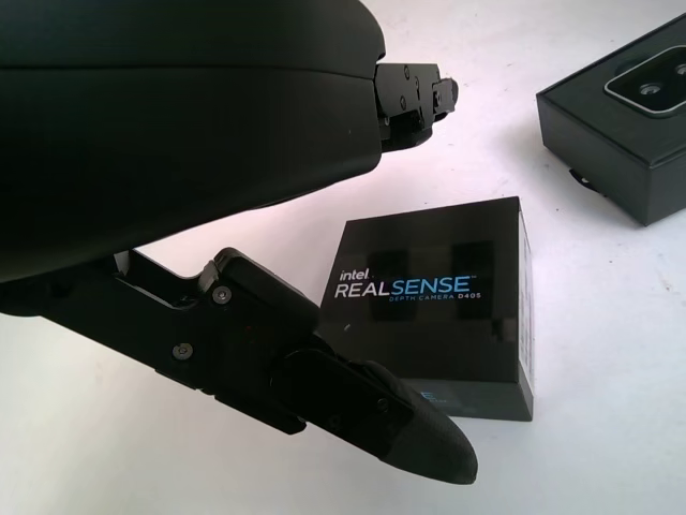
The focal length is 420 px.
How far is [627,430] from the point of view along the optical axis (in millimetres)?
144

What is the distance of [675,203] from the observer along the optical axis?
0.172 m

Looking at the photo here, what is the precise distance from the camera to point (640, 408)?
0.146 m

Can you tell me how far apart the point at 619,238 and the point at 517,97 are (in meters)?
0.124

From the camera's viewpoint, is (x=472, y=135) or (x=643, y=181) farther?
(x=472, y=135)

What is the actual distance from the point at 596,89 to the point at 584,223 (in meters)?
0.062

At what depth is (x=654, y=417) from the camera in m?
0.143

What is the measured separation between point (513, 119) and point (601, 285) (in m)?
0.125

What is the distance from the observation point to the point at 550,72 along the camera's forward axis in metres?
0.269

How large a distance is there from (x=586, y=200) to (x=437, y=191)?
0.257ft

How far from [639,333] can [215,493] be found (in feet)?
0.642

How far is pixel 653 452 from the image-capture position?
0.138m

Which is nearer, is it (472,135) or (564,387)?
(564,387)

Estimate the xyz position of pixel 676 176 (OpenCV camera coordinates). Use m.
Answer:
(0.132, -0.030, 0.164)

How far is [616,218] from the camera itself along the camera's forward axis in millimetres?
194

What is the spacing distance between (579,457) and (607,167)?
12.4cm

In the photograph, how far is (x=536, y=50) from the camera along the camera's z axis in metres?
0.287

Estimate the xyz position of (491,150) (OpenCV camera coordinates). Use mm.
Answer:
(89, -61, 251)

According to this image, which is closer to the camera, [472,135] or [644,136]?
[644,136]

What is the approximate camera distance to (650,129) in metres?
0.171

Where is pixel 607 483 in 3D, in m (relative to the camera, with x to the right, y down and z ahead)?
(0.088, 0.076, 0.138)
